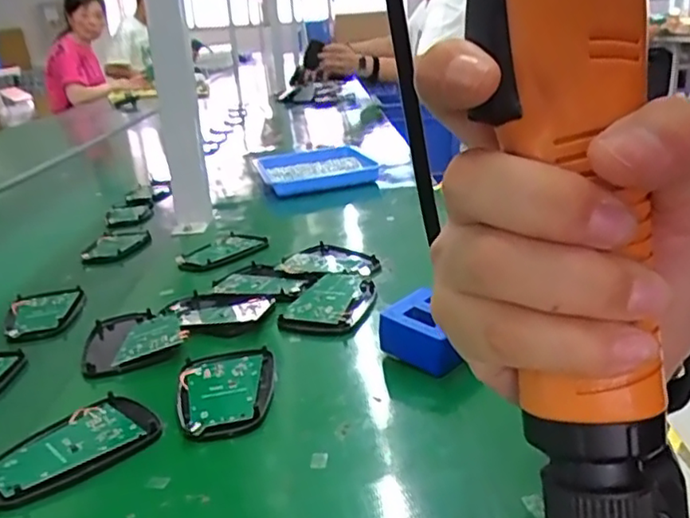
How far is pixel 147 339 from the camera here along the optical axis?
0.481 metres

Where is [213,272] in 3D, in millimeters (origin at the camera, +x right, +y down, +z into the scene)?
(-132, 14, 635)

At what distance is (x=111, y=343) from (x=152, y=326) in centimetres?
5.2

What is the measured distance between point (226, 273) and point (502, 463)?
36.8 centimetres

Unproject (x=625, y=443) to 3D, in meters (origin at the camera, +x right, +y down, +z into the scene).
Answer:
(0.065, 0.043, 0.147)

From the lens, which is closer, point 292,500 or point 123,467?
point 292,500

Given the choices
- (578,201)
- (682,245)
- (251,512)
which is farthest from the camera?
(251,512)

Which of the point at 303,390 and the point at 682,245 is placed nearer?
the point at 682,245

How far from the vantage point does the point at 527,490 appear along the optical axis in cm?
30.2

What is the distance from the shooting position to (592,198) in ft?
0.452

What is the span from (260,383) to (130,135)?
179.9 centimetres

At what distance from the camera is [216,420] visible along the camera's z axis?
378 millimetres

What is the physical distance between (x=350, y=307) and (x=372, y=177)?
1.476 ft

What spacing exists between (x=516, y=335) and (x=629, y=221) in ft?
0.117

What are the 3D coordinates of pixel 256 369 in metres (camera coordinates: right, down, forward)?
(-0.060, 0.076, 0.434)

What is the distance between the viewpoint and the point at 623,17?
150 millimetres

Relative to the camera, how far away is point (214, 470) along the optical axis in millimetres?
344

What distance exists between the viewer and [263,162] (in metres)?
1.061

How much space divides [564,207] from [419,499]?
214mm

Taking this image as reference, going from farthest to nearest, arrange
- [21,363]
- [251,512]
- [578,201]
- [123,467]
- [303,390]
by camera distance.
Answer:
[21,363] > [303,390] > [123,467] > [251,512] > [578,201]

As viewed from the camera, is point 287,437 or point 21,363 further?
point 21,363

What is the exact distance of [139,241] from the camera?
30.44 inches

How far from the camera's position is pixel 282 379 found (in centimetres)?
42.1
